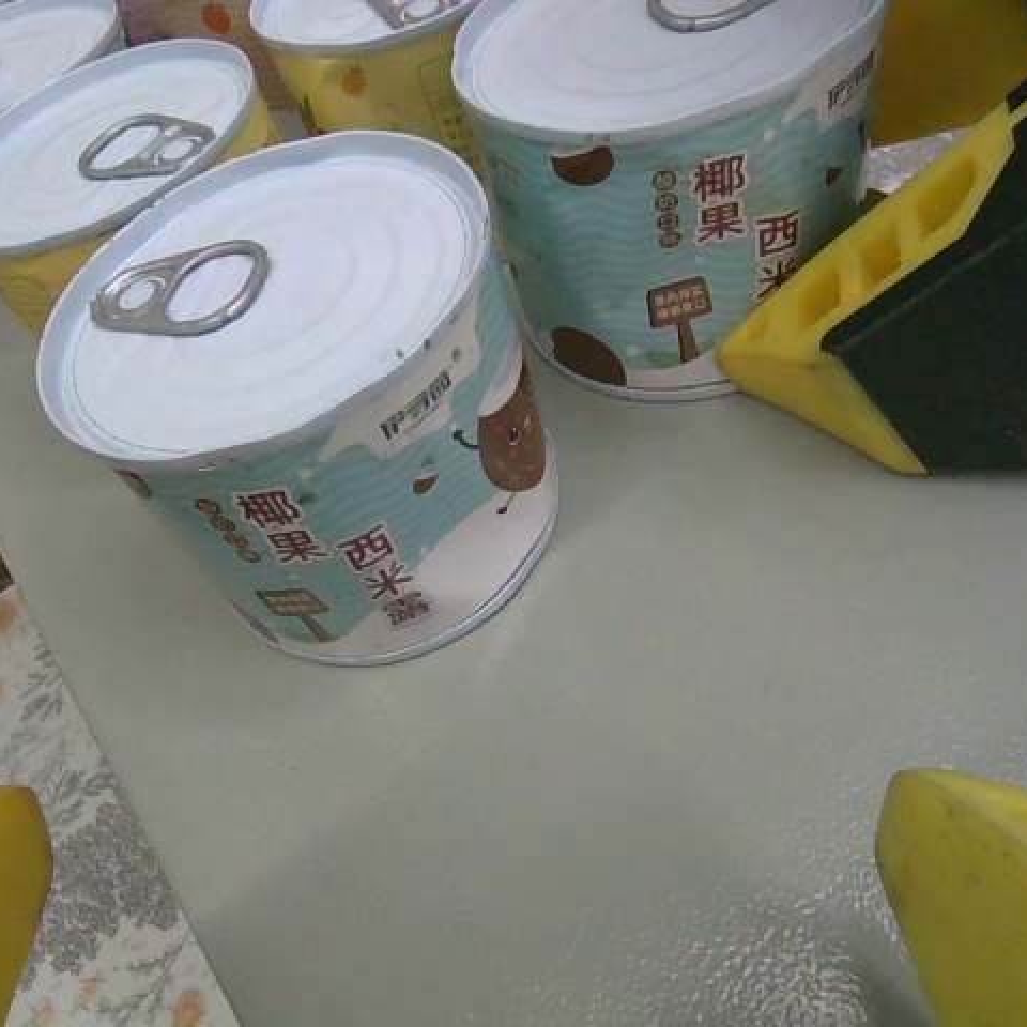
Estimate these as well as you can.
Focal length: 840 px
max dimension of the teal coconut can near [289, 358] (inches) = 3.7
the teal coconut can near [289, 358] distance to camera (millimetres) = 118
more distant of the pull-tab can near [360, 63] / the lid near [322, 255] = pull-tab can
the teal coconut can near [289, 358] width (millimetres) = 65
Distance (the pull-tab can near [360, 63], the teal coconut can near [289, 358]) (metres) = 0.092
